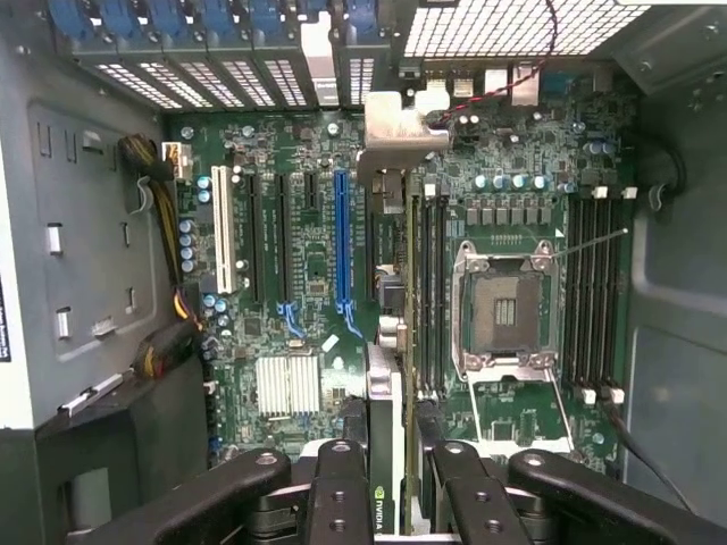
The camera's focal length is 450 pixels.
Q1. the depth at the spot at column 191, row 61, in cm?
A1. 21.1 centimetres

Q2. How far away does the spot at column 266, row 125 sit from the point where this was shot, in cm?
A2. 30.8 centimetres

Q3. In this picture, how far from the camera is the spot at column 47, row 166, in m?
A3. 0.194 metres

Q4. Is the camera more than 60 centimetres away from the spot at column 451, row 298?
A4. no

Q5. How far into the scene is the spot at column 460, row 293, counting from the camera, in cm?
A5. 32.2 centimetres

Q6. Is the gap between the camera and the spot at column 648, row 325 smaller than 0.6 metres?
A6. yes

